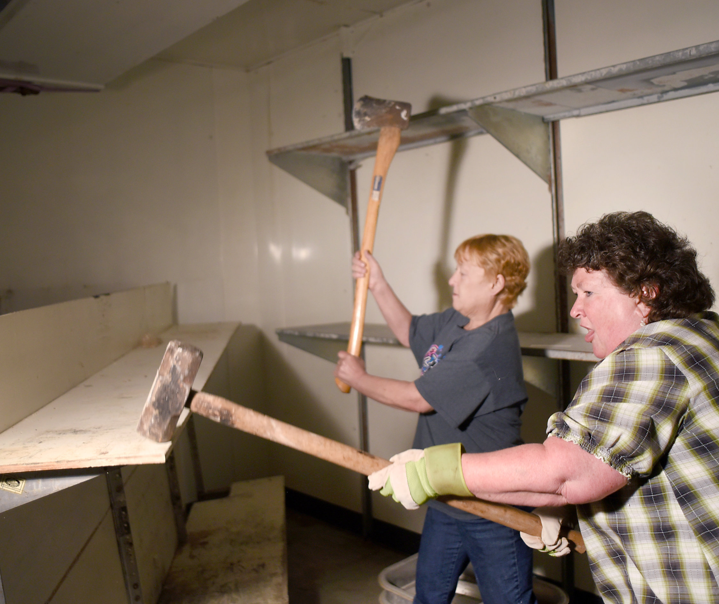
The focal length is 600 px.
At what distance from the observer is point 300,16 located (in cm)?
294

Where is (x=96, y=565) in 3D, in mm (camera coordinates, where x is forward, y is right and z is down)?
(1760, -763, 765)

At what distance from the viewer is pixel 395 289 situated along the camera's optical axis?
2.98 metres

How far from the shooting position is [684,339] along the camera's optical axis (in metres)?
0.99

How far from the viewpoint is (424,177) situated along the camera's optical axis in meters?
2.79

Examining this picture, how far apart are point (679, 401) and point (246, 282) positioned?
10.1 feet

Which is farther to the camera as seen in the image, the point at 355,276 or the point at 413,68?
the point at 413,68

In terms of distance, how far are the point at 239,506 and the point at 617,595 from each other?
2.16m

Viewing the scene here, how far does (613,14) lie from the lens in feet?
6.75

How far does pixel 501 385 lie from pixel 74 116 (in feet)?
8.61

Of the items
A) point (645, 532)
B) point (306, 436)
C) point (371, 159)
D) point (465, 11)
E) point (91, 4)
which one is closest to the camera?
point (645, 532)

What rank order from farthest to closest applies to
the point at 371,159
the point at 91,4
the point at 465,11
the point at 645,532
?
1. the point at 371,159
2. the point at 465,11
3. the point at 91,4
4. the point at 645,532

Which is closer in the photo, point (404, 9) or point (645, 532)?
point (645, 532)

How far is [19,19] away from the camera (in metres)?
1.87

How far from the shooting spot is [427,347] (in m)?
2.03

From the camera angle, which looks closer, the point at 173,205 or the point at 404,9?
the point at 404,9

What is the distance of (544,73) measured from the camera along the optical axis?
90.0 inches

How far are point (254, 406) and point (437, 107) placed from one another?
2.11 meters

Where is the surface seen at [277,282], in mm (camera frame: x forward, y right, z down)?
(3703, -500, -117)

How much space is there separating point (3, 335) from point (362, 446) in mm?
2133

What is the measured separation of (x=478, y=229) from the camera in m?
2.58

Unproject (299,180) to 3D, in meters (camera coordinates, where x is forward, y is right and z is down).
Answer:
(3.14, -0.31, -0.64)

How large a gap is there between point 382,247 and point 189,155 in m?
1.35
